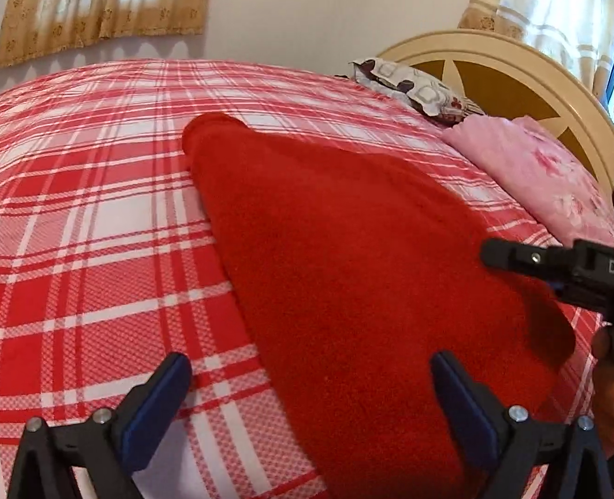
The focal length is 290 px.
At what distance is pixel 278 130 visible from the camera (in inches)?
13.37

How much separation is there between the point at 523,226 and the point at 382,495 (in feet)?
1.55

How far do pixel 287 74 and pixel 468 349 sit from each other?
3.326 ft

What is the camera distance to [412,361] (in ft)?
0.35

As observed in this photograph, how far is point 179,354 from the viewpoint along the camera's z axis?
98 millimetres

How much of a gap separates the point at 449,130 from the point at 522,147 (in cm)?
21.2

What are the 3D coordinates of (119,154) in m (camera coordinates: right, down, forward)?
(-0.182, -0.097, 0.223)

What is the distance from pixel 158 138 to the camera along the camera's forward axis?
0.26m

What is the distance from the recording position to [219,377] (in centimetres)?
11.2

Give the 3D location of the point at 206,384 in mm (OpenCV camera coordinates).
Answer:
(-44, 58, 108)

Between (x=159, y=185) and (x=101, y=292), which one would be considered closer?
(x=101, y=292)

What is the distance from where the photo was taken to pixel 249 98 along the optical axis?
1.479 feet

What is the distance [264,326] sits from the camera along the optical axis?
126mm

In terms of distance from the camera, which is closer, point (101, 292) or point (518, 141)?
point (101, 292)

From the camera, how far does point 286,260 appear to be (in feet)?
0.45

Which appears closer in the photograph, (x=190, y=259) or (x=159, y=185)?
(x=190, y=259)

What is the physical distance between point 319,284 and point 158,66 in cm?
90.3

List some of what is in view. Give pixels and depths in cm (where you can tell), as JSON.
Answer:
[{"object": "pink floral cloth", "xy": [534, 169], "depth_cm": 49.9}, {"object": "red-and-white plaid bedsheet", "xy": [61, 244]}, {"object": "cream headboard", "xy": [516, 72]}, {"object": "patterned pillow", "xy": [414, 88], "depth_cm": 86.9}, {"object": "red garment", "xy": [353, 272]}]
